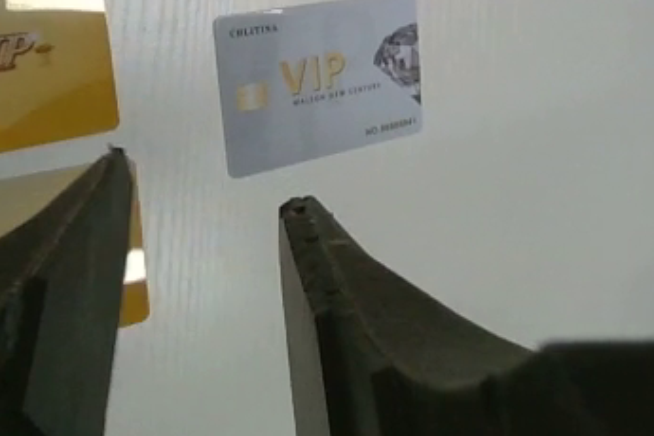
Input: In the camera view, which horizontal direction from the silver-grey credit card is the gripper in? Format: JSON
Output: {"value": "left"}
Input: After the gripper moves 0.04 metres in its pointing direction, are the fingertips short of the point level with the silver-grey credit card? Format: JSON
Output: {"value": true}
